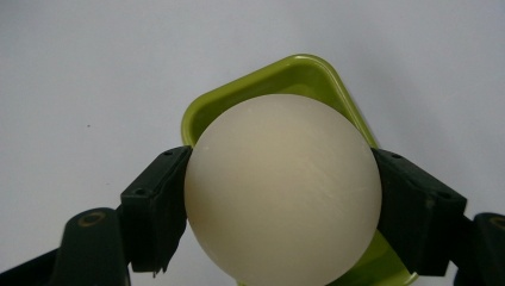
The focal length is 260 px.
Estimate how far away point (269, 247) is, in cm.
7.3
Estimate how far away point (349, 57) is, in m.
0.179
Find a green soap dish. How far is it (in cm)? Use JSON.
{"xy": [301, 75], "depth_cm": 15.1}
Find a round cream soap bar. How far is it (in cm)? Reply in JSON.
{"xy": [282, 194], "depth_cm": 7.2}
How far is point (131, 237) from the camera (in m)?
0.065
